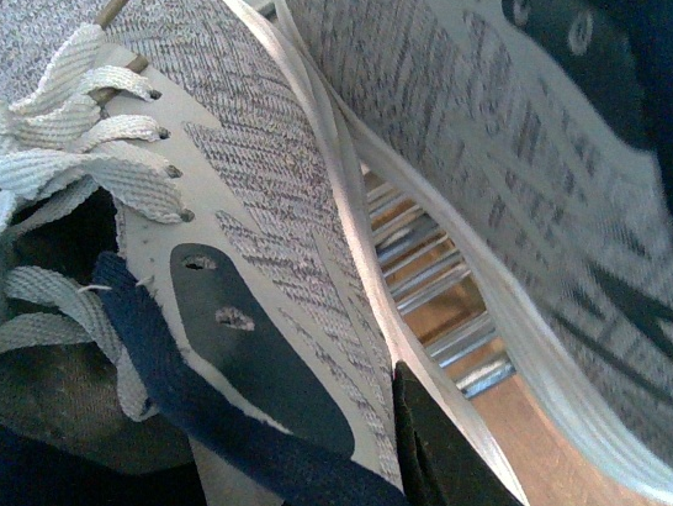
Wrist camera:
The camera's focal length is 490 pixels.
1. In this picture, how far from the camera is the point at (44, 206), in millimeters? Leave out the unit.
78
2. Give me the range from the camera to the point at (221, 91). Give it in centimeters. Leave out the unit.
9.8
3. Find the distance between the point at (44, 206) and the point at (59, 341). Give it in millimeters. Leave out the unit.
22
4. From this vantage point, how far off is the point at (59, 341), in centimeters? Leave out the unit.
8.0
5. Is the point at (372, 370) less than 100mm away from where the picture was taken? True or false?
True.
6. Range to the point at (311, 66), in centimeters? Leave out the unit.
13.8
